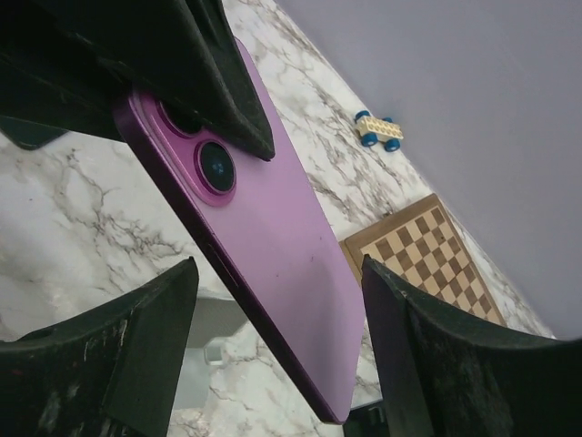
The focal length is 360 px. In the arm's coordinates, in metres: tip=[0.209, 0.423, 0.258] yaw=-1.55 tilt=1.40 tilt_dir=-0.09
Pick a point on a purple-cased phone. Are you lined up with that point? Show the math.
Purple-cased phone: at (251, 213)
Going straight down, the gripper lands at: (278, 267)
Error right in the picture ≈ -0.029 m
Error up in the picture ≈ 0.002 m
Picture right, in the arm's axes = (cos(yaw), sin(yaw)) = (cos(-1.55), sin(-1.55)) = (0.021, -1.000)
Picture up, in the arm's axes = (-sin(yaw), cos(yaw)) = (1.000, 0.021)
Move = error right × picture right + error up × picture up = -0.029 × (0.021, -1.000) + 0.002 × (1.000, 0.021) = (0.001, 0.029) m
Goal = tip + move = (0.209, 0.423) + (0.001, 0.029) = (0.210, 0.452) m
Length of the move = √(0.001² + 0.029²) = 0.029 m
Lined up (within 0.02 m)? 0.029 ≥ 0.02, so no
